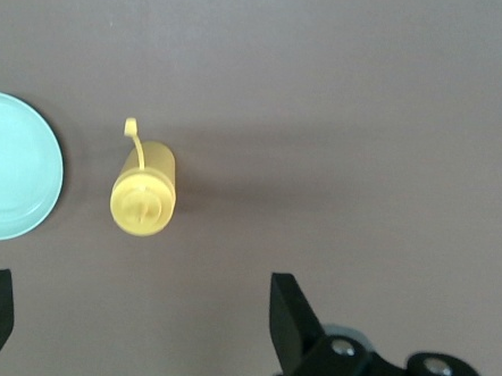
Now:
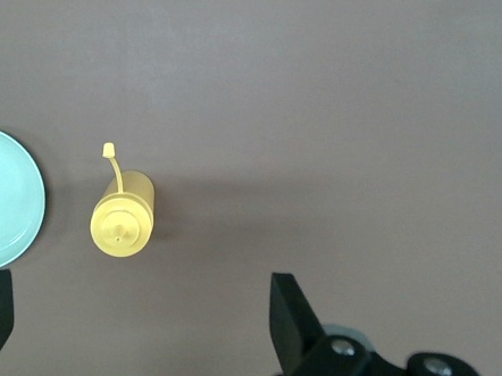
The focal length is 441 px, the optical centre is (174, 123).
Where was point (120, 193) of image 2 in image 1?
[142, 169]
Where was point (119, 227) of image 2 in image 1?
[141, 206]
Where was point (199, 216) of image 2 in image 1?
[221, 189]
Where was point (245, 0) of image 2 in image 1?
out of view
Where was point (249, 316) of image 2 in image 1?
[269, 289]
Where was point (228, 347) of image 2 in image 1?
[247, 318]
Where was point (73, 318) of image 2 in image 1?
[92, 286]
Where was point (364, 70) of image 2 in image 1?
[403, 39]
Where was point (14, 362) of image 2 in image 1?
[34, 326]
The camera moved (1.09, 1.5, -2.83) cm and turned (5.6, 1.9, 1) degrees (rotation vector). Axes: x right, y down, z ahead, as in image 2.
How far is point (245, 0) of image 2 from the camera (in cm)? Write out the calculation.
Match in image 1: out of view, so can't triangulate
Depth ≈ 59.0 cm
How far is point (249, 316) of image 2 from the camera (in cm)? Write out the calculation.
Match in image 1: (269, 289)
Lens distortion: small
With the camera's turn undone = (269, 289) rotated by (-5.6, -1.9, -1) degrees = (261, 337)
Disparity in y = 337 − 316 = 21 px
Pixels from centre = 337 − 123 = 214 px
Depth = (focal length × move down − pixels from centre × move ahead) / disparity = (441 × 1.5 − 214 × (-2.83)) / 21 = (661.5 − (-605.62)) / 21 = 1267.12 / 21 = 60.3 cm
